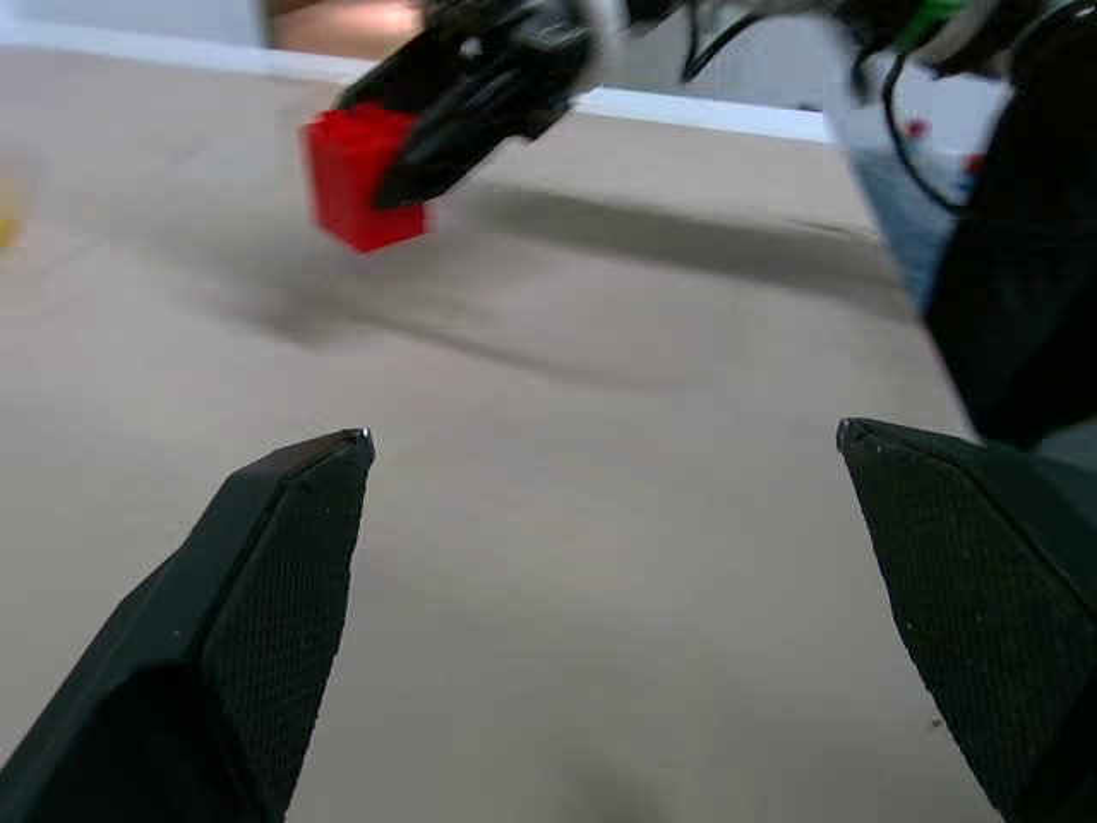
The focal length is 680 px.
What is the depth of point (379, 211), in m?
0.26
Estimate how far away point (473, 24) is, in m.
0.24
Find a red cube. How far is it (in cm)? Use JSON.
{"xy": [359, 174], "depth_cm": 25.0}
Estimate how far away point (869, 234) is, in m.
0.45
